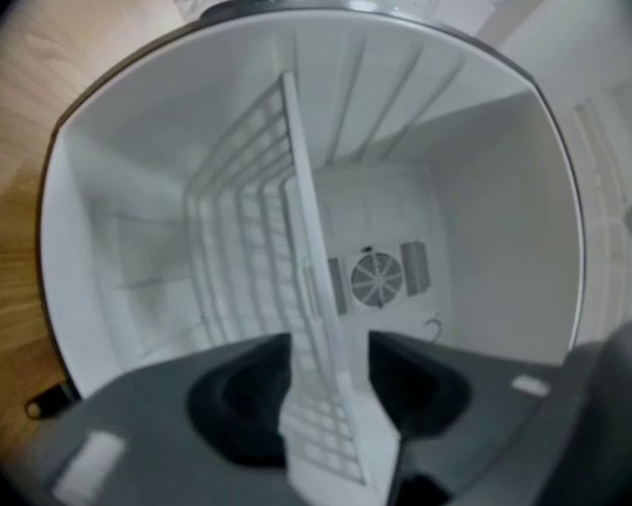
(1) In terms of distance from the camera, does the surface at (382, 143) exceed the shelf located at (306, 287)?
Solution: nope
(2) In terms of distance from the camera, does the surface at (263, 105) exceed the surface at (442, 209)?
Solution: nope
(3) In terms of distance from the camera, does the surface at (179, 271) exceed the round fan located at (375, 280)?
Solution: nope
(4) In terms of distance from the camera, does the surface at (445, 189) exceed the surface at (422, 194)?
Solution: nope
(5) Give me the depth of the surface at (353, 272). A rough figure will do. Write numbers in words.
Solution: ten inches
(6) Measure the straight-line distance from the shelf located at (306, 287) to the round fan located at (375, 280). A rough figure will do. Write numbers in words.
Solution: four inches
